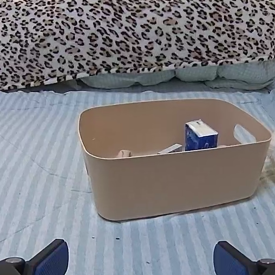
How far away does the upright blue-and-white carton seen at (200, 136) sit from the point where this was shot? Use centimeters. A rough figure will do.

~49 centimeters.

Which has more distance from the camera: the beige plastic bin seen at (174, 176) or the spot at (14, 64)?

The spot at (14, 64).

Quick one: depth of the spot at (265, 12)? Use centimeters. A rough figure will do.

~85 centimeters.

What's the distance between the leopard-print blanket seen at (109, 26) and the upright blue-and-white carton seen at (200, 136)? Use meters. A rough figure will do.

~0.51 meters.

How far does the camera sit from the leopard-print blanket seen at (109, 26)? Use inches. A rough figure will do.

~33 inches.

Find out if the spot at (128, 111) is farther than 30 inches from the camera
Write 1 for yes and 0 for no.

0

